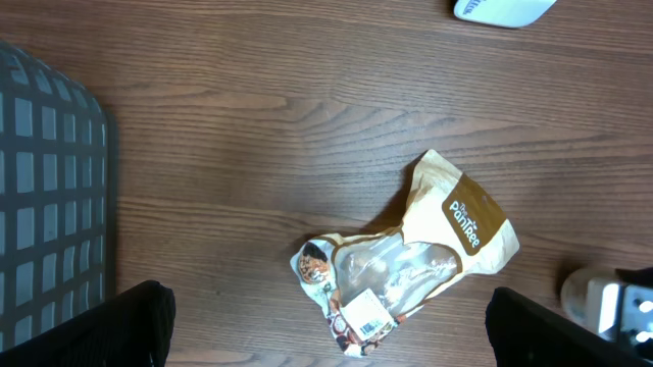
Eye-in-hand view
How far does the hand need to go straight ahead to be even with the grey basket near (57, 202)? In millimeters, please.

138 millimeters.

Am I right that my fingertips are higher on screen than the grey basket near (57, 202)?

No.

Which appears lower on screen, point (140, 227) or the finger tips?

The finger tips are lower in the picture.

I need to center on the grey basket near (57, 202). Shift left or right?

I'm going with left.

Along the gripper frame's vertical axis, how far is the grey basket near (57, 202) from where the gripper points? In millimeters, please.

Move 45 millimeters down.

